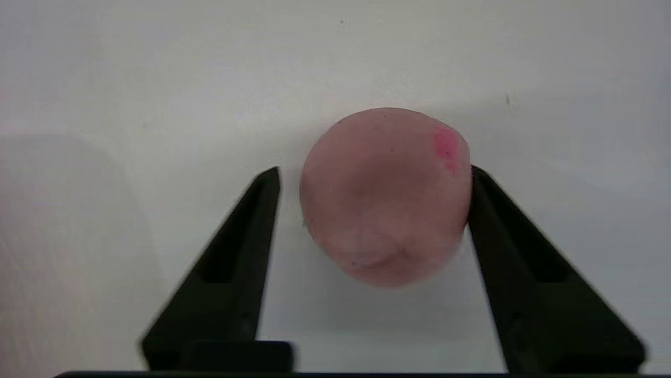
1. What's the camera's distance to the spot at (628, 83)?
Looks like 16.1cm.
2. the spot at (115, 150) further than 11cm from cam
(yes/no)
yes
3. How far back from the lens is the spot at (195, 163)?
16.4cm, roughly.
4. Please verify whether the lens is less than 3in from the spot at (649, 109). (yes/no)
no
